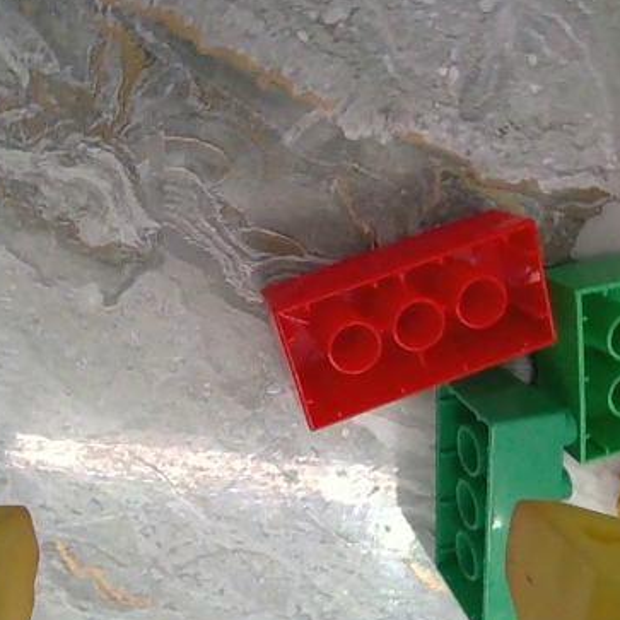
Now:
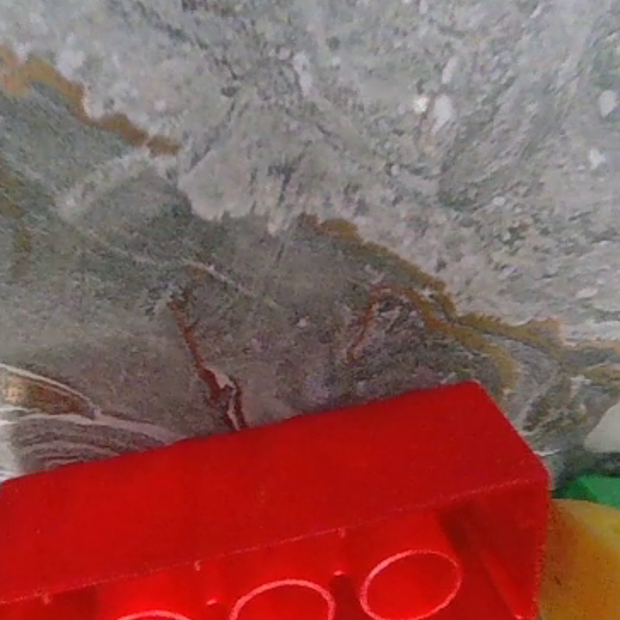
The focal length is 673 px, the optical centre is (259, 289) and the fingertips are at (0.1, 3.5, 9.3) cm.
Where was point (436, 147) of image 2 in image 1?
[454, 91]
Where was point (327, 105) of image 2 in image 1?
[400, 77]
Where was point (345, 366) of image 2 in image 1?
[428, 215]
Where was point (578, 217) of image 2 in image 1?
[532, 119]
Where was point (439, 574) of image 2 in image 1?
[499, 298]
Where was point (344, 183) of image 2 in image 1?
[413, 114]
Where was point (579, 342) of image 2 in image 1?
[552, 190]
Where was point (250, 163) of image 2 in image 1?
[369, 109]
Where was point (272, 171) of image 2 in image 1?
[379, 112]
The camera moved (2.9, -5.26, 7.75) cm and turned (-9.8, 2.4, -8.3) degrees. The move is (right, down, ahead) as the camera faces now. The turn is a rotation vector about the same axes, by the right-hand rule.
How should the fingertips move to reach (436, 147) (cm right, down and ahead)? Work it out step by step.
Same point in image 1: (454, 91)
Lens distortion: small
With the camera's turn undone = (454, 91) rotated by (9.8, -2.4, 8.3) degrees = (472, -7)
Shift in y = -7 - 147 = -154 px
Pixels from centre = -7 - 289 = -296 px
Depth = (focal length * move down - pixels from centre * move ahead) / shift = (673 * (-5.26) - (-296) * 7.75) / (-154) = (-3539.98 - (-2294)) / (-154) = -1245.98 / (-154) = 8.1 cm
Right of the camera = (x - centre x) * depth / focal length = (436 - 259) * 8.1 / 673 = 2.1 cm
Down from the camera = (y - centre y) * depth / focal length = (147 - 289) * 8.1 / 673 = -1.7 cm
Offset = (right, down, depth) - fingertips = (2.1, -1.7, 8.1) - (0.1, 3.5, 9.3) = (2.0, -5.2, -1.2) cm
Would the fingertips close on that exact spot? no
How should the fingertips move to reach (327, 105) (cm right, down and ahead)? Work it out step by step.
Same point in image 1: (400, 77)
Lens distortion: small
With the camera's turn undone = (400, 77) rotated by (9.8, -2.4, 8.3) degrees = (419, -32)
Shift in y = -32 - 105 = -137 px
Pixels from centre = -32 - 289 = -321 px
Depth = (focal length * move down - pixels from centre * move ahead) / shift = (673 * (-5.26) - (-321) * 7.75) / (-137) = (-3539.98 - (-2487.75)) / (-137) = -1052.23 / (-137) = 7.7 cm
Right of the camera = (x - centre x) * depth / focal length = (327 - 259) * 7.7 / 673 = 0.8 cm
Down from the camera = (y - centre y) * depth / focal length = (105 - 289) * 7.7 / 673 = -2.1 cm
Offset = (right, down, depth) - fingertips = (0.8, -2.1, 7.7) - (0.1, 3.5, 9.3) = (0.7, -5.6, -1.6) cm
Would the fingertips close on that exact spot? no
